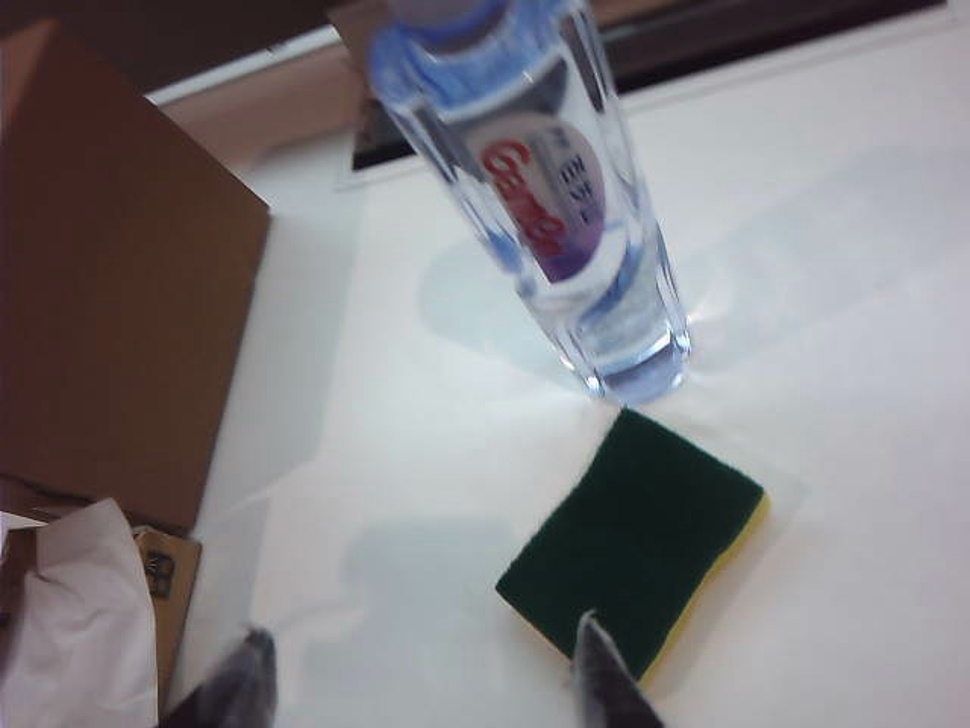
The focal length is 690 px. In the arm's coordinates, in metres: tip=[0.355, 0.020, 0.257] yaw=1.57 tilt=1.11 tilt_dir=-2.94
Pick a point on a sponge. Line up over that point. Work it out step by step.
Sponge: at (658, 511)
Spot straight below the gripper: (686, 719)
Offset right in the picture ≈ 0.002 m
Offset up in the picture ≈ 0.076 m
Picture right, in the arm's axes = (cos(yaw), sin(yaw)) = (cos(1.57), sin(1.57)) = (0.001, 1.000)
Picture up, in the arm's axes = (-sin(yaw), cos(yaw)) = (-1.000, 0.001)
Move = offset right × picture right + offset up × picture up = 0.002 × (0.001, 1.000) + 0.076 × (-1.000, 0.001) = (-0.076, 0.002) m
New position = tip + move = (0.355, 0.020) + (-0.076, 0.002) = (0.279, 0.022) m
Distance to move = √((-0.076)² + 0.002²) = 0.076 m
Already lined up (within 0.02 m)? 0.076 ≥ 0.02, so no
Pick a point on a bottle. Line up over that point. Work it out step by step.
Bottle: at (496, 87)
Spot straight below the gripper: (686, 719)
Offset right in the picture ≈ 0.001 m
Offset up in the picture ≈ 0.129 m
Picture right, in the arm's axes = (cos(yaw), sin(yaw)) = (cos(1.57), sin(1.57)) = (0.001, 1.000)
Picture up, in the arm's axes = (-sin(yaw), cos(yaw)) = (-1.000, 0.001)
Move = offset right × picture right + offset up × picture up = 0.001 × (0.001, 1.000) + 0.129 × (-1.000, 0.001) = (-0.129, 0.001) m
New position = tip + move = (0.355, 0.020) + (-0.129, 0.001) = (0.226, 0.021) m
Distance to move = √((-0.129)² + 0.001²) = 0.129 m
Already lined up (within 0.02 m)? 0.129 ≥ 0.02, so no
